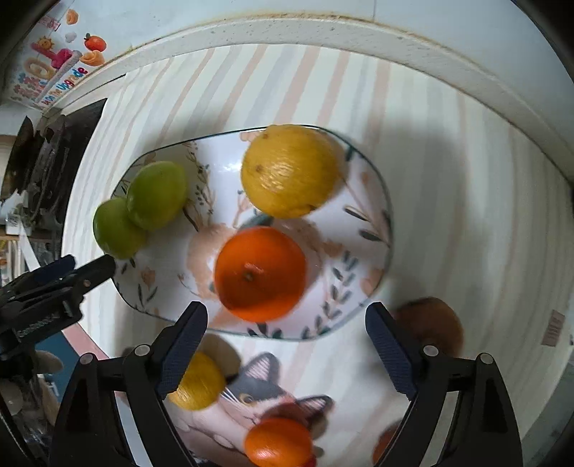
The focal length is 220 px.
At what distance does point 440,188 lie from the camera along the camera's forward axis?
15.2 centimetres

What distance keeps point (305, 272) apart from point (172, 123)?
0.224 m

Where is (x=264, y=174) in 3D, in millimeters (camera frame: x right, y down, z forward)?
(-11, -37, 113)

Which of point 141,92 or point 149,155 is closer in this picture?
point 149,155

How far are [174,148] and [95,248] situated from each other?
196 millimetres

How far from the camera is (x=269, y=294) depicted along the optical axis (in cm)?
12.3

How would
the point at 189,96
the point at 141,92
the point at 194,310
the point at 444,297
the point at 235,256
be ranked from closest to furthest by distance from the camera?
the point at 194,310, the point at 235,256, the point at 444,297, the point at 189,96, the point at 141,92

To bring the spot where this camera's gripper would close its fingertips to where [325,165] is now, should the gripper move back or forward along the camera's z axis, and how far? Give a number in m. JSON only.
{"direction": "back", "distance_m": 0.019}

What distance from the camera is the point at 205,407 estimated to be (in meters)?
0.143

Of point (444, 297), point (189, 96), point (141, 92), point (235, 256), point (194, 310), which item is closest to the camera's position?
point (194, 310)

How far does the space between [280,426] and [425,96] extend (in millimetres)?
339

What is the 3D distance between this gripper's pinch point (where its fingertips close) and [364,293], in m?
0.052

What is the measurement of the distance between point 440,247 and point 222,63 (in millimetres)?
307

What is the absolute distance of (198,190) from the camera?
0.606 feet

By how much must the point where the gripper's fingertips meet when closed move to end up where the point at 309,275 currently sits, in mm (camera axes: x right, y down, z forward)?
(17, -14, 33)

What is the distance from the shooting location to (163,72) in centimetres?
21.8

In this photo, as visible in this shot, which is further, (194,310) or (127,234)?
(127,234)

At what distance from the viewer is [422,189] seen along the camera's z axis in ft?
0.510

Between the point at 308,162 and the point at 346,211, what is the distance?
0.061 meters

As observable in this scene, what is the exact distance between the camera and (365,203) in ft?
0.482

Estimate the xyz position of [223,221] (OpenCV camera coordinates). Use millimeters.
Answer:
(-51, -19, 179)

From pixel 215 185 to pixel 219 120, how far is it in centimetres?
7.5

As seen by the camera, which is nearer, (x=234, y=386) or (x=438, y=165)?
(x=438, y=165)

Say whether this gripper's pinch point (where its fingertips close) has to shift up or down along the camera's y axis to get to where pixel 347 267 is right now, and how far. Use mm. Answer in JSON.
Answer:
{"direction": "up", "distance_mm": 20}

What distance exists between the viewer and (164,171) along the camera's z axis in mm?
146

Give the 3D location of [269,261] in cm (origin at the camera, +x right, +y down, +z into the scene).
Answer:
(-0.9, 0.9, 12.3)

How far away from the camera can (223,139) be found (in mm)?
163
